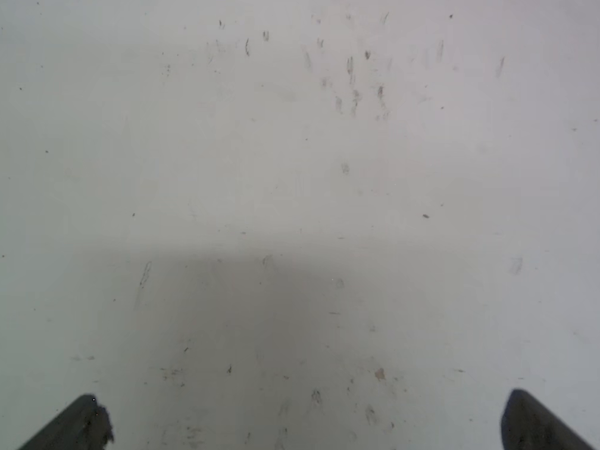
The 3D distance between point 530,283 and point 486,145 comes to 7.1 cm.
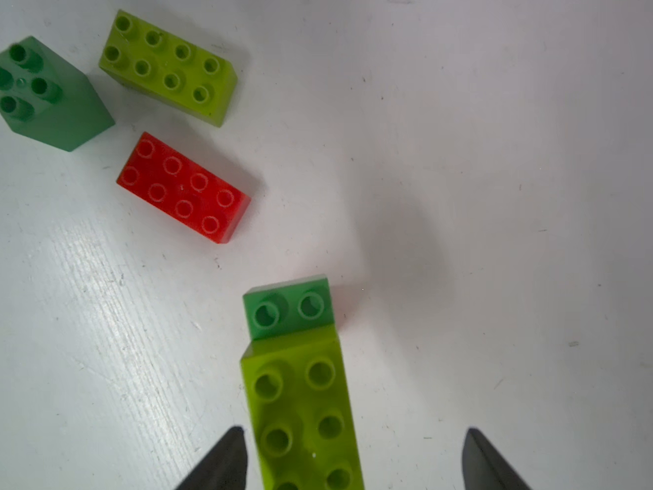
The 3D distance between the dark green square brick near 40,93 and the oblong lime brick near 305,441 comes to 19.6 cm.
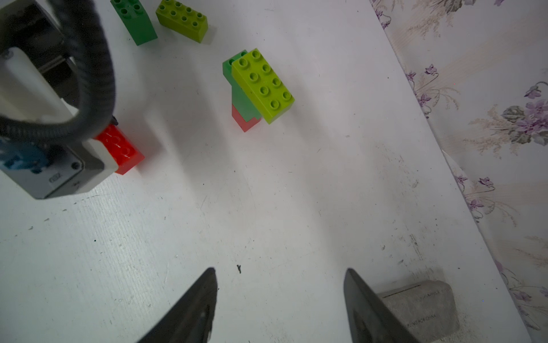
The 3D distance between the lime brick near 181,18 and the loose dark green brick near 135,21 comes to 6.2 cm.
